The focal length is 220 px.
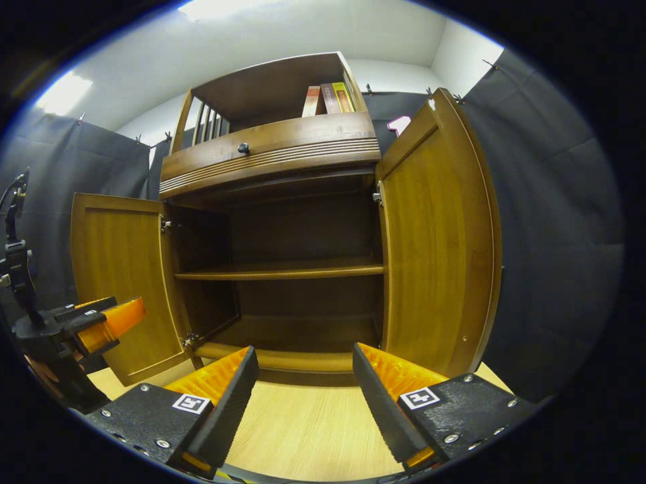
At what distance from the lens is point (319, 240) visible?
850 millimetres

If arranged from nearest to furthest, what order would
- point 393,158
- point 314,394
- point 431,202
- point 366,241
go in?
point 431,202, point 393,158, point 314,394, point 366,241

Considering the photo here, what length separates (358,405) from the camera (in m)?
0.39

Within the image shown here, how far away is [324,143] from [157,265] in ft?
1.82

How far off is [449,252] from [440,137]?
0.409 feet

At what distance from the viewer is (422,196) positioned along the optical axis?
23.6 centimetres

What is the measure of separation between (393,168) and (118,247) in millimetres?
603

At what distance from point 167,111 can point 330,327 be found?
2.23 m

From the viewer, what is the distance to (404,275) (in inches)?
12.91

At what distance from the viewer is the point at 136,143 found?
0.96 m

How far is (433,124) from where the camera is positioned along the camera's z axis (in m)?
0.16

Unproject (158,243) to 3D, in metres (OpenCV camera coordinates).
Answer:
(-0.452, 0.002, 0.472)

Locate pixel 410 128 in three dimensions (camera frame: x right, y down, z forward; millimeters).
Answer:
(110, -154, 210)

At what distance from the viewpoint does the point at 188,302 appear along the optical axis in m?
0.57

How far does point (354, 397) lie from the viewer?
42.9 centimetres

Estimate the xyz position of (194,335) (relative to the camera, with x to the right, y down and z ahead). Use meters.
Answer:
(-0.416, 0.352, 0.557)

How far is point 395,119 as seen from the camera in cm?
93.7

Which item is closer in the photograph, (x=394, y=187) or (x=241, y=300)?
(x=394, y=187)

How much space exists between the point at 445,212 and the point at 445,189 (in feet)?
0.09

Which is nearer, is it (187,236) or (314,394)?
(314,394)

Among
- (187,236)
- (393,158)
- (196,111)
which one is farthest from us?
(196,111)

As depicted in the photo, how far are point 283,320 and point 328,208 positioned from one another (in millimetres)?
558

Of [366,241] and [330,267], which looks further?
[366,241]
